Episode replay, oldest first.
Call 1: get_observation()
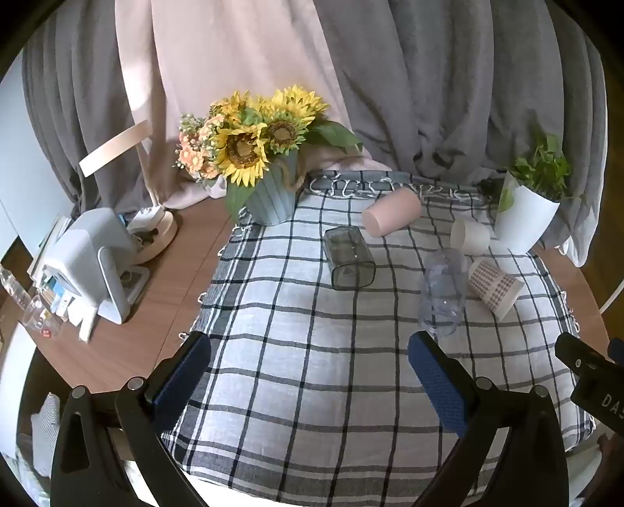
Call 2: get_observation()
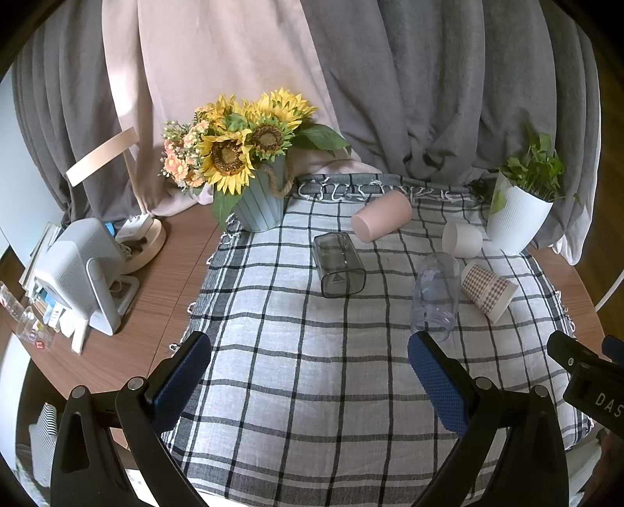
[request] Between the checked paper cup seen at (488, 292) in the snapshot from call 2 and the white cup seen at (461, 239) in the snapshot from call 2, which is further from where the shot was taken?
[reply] the white cup
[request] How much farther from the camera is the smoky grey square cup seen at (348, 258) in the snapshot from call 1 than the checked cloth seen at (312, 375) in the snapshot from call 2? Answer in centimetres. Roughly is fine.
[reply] 13 cm
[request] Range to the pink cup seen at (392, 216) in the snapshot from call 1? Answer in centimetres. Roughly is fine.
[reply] about 41 cm
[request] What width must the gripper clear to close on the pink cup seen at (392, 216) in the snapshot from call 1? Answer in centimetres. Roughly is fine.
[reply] about 7 cm
